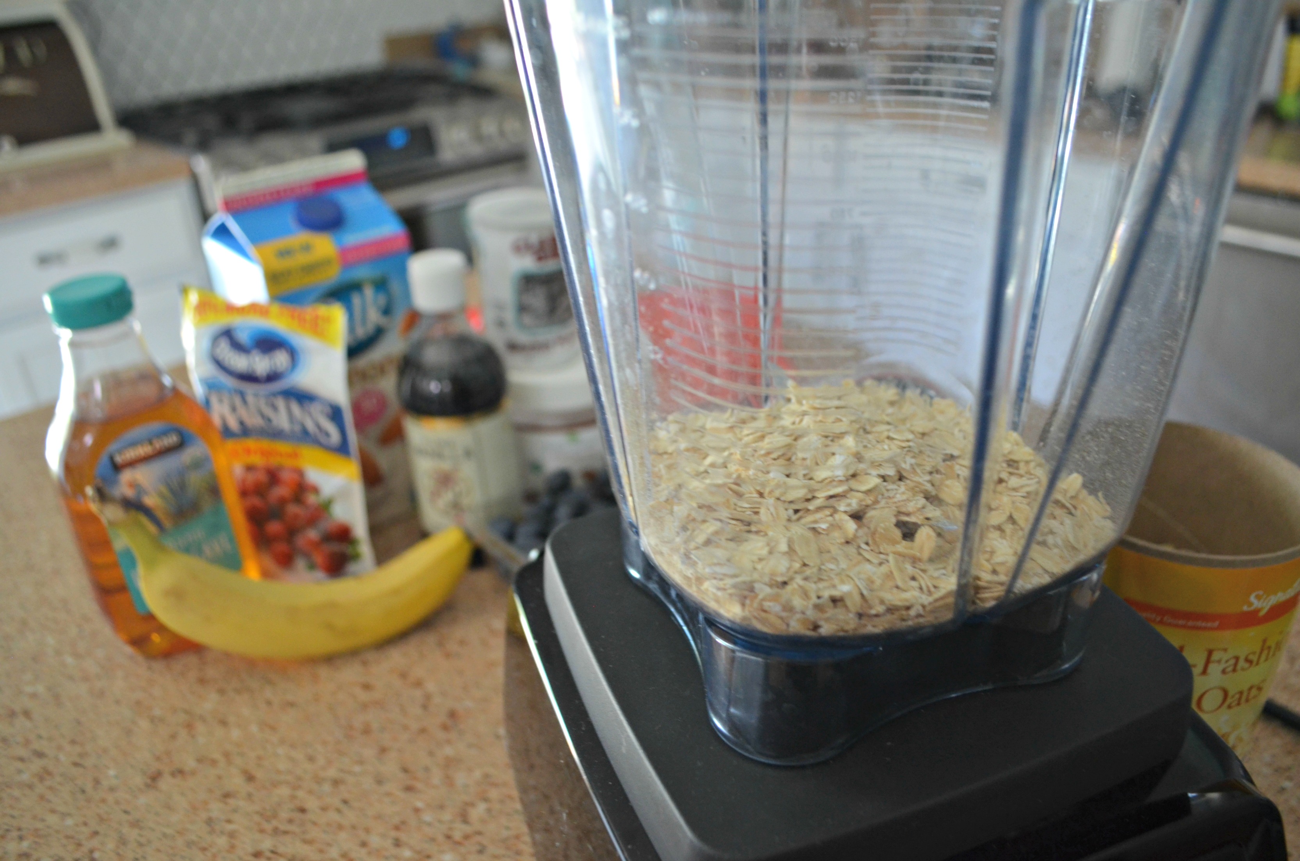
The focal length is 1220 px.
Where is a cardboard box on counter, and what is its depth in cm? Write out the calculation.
Location: (328, 264)
Endpoints: (276, 165), (411, 511)
Size in the image = √((411 - 276)² + (511 - 165)²) = 371 px
Actual size ≈ 25.2 cm
Depth = focal length · actual size / size in the image = 1220 · 25.2 / 371 = 82.9 cm
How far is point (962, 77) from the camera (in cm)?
54.2
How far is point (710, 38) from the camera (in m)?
0.508
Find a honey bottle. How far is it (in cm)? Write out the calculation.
Location: (135, 457)
Endpoints: (83, 277), (190, 647)
Size in the image = √((190 - 83)² + (647 - 277)²) = 385 px
Actual size ≈ 22.0 cm
Depth = focal length · actual size / size in the image = 1220 · 22.0 / 385 = 69.7 cm
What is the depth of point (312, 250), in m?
0.798
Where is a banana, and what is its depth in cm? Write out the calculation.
Location: (289, 602)
Endpoints: (141, 589), (445, 600)
Size in the image = √((445 - 141)² + (600 - 589)²) = 304 px
Actual size ≈ 17.5 cm
Depth = focal length · actual size / size in the image = 1220 · 17.5 / 304 = 70.2 cm
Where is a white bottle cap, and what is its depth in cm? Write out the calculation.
Location: (550, 394)
Endpoints: (509, 397), (591, 392)
Size in the image = √((591 - 509)² + (397 - 392)²) = 82 px
Actual size ≈ 5.5 cm
Depth = focal length · actual size / size in the image = 1220 · 5.5 / 82 = 81.8 cm
